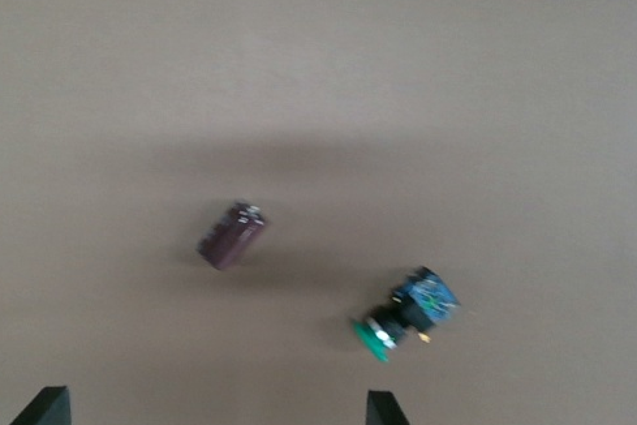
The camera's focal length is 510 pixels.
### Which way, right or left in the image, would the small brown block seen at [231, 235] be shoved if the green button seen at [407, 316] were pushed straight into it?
left

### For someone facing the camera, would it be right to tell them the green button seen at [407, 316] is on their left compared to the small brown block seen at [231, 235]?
yes

